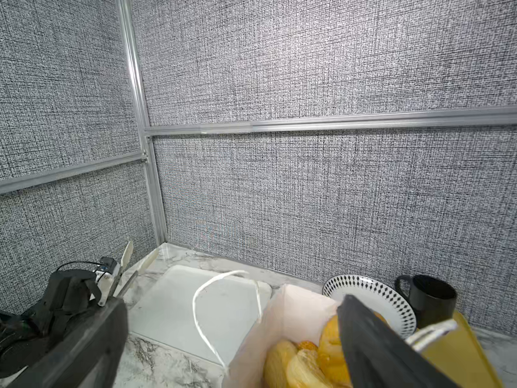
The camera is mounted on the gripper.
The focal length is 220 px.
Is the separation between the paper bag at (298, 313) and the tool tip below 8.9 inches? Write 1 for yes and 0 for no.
0
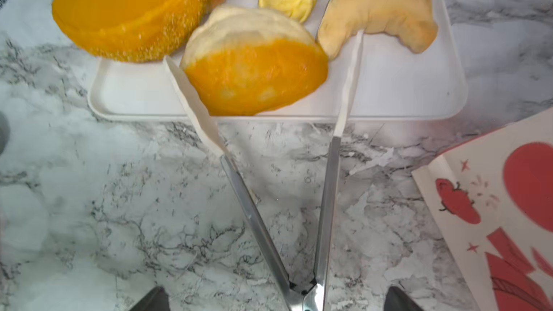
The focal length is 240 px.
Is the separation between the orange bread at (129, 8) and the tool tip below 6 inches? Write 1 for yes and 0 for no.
0
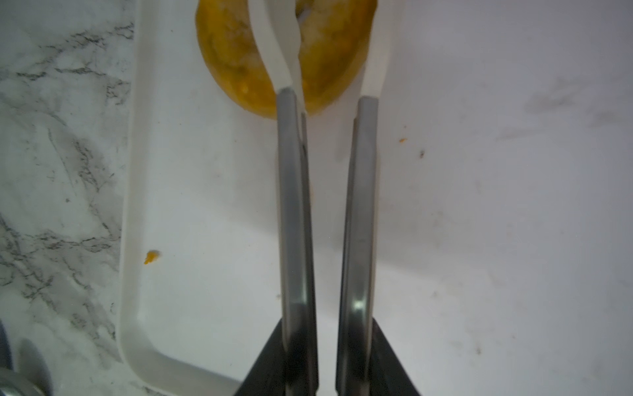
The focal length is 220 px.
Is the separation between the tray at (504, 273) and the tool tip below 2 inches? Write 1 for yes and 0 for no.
0
